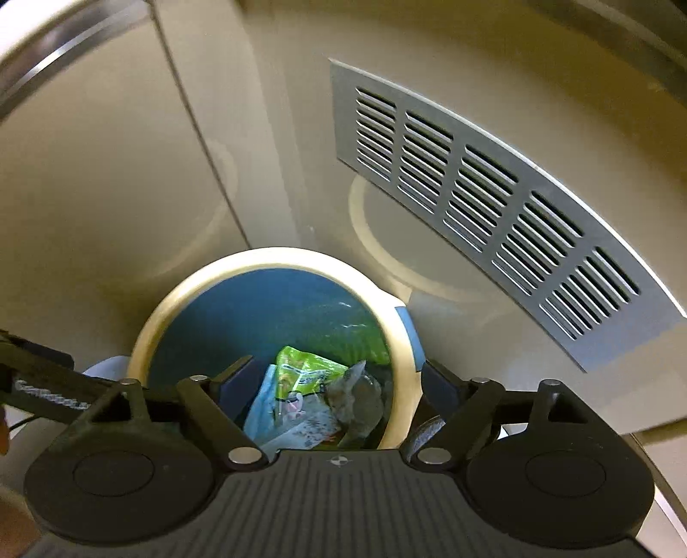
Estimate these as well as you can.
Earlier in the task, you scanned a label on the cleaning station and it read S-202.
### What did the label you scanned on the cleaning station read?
The label read S-202.

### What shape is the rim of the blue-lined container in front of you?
Round

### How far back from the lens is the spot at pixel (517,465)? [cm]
4.9

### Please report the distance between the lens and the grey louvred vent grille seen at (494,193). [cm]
13.9

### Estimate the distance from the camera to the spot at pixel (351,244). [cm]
31.7

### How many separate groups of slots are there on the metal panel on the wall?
There are five groups of slots.

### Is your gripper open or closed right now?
Open

